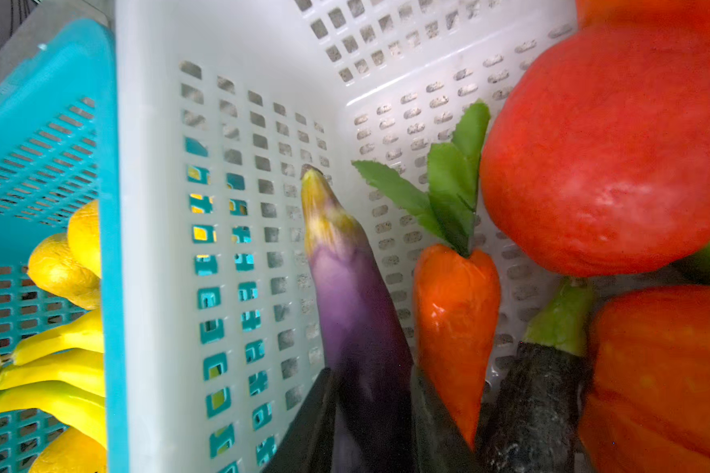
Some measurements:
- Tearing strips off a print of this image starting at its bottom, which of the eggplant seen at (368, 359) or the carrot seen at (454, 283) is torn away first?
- The eggplant.
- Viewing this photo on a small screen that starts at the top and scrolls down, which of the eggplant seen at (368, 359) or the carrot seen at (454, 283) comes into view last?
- The eggplant.
